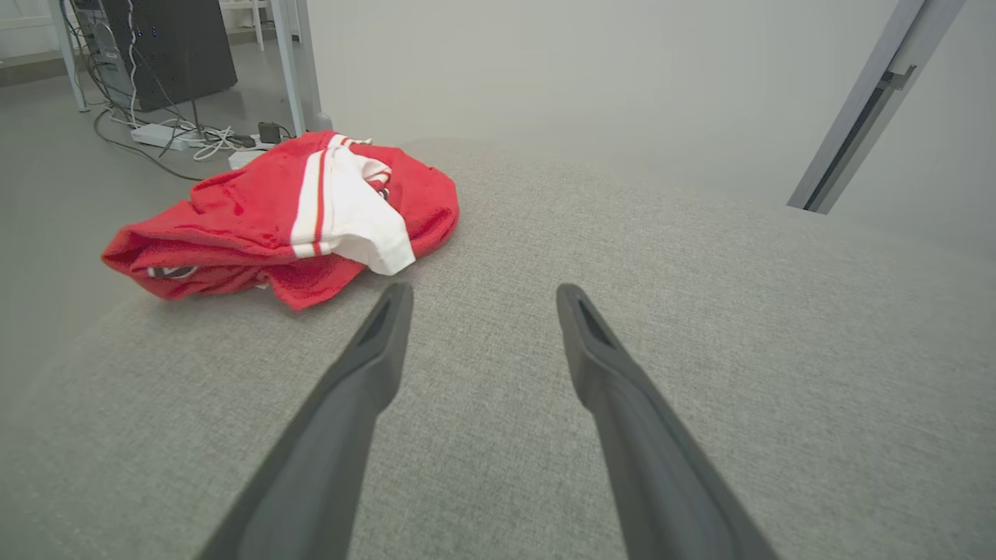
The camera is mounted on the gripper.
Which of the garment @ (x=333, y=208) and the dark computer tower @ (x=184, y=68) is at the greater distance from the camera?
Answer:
The dark computer tower.
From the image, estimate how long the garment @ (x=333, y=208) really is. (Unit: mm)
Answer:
194 mm.
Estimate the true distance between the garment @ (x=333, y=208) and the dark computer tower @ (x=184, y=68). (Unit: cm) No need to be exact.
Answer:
199 cm.
